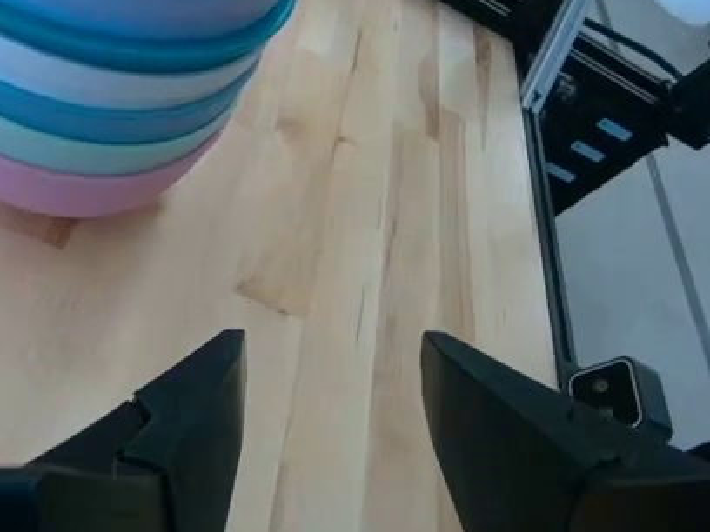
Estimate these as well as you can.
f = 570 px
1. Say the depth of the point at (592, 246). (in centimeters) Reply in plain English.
From the viewpoint of this photo, the point at (592, 246) is 206.4 cm away.
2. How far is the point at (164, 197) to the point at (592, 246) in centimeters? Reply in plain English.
The estimated distance from the point at (592, 246) to the point at (164, 197) is 198.6 cm.
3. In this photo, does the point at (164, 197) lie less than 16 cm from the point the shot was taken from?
no
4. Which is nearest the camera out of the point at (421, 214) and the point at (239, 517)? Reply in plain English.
Checking the point at (421, 214) against the point at (239, 517), the one with less depth is the point at (239, 517).
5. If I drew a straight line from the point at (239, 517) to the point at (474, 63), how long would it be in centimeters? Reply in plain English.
The vector from the point at (239, 517) to the point at (474, 63) has a length of 47.4 cm.
